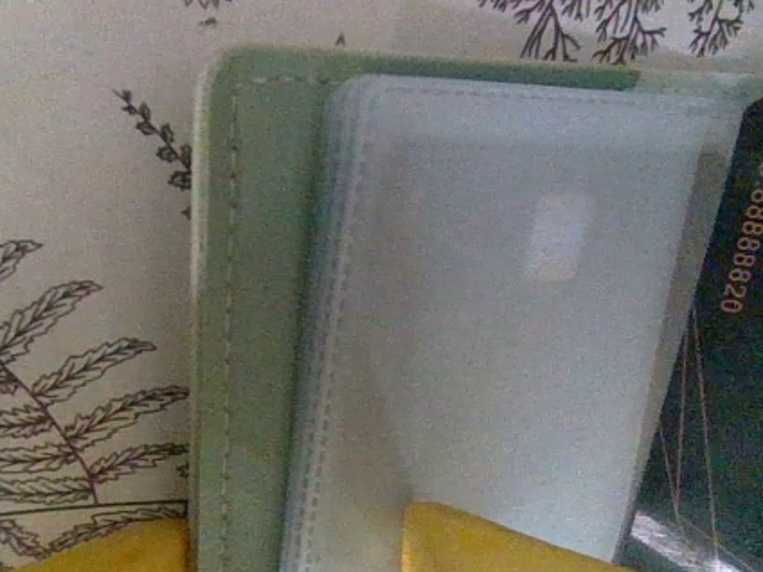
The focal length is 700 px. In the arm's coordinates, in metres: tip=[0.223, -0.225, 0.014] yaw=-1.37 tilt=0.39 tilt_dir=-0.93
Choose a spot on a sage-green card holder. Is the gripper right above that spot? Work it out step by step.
Sage-green card holder: at (261, 150)
Going straight down, the gripper lands at: (298, 543)
Error right in the image: about -0.005 m
Error up in the image: about 0.053 m
Image right, in the arm's axes = (cos(yaw), sin(yaw)) = (cos(-1.37), sin(-1.37)) = (0.199, -0.980)
Image up, in the arm's axes = (-sin(yaw), cos(yaw)) = (0.980, 0.199)
Move = error right * image right + error up * image up = -0.005 * (0.199, -0.980) + 0.053 * (0.980, 0.199) = (0.051, 0.015) m
Target = tip + move = (0.223, -0.225) + (0.051, 0.015) = (0.274, -0.210) m
Distance to move = sqrt(0.051^2 + 0.015^2) = 0.053 m
Lined up (within 0.02 m)? 0.053 >= 0.02, so no
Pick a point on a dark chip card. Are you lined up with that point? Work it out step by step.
Dark chip card: at (744, 518)
Going straight down, the gripper lands at: (298, 543)
Error right in the image: about 0.066 m
Error up in the image: about -0.004 m
Image right, in the arm's axes = (cos(yaw), sin(yaw)) = (cos(-1.37), sin(-1.37)) = (0.199, -0.980)
Image up, in the arm's axes = (-sin(yaw), cos(yaw)) = (0.980, 0.199)
Move = error right * image right + error up * image up = 0.066 * (0.199, -0.980) + (-0.004) * (0.980, 0.199) = (0.009, -0.065) m
Target = tip + move = (0.223, -0.225) + (0.009, -0.065) = (0.232, -0.290) m
Distance to move = sqrt(0.009^2 + (-0.065)^2) = 0.066 m
Lined up (within 0.02 m)? 0.066 >= 0.02, so no
